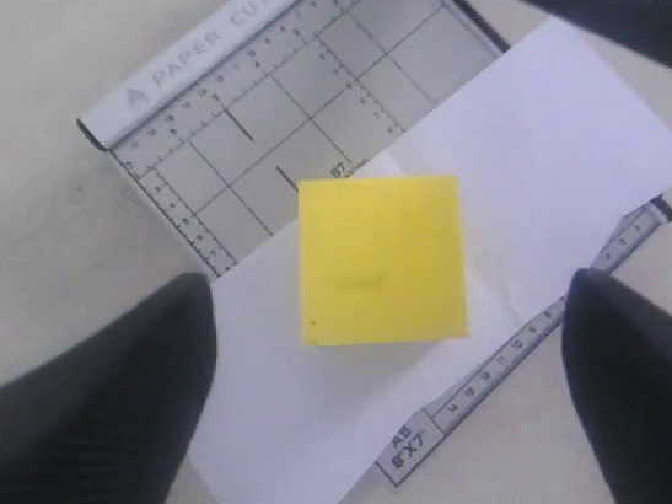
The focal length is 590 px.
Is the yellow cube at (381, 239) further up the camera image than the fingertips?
Yes.
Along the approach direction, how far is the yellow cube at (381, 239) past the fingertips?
That'd be 0.098 m.
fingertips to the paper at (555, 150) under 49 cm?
yes
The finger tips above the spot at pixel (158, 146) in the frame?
No.
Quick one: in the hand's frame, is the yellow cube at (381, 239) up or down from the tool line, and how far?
Go 0.021 m down.
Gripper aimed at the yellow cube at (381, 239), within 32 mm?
yes
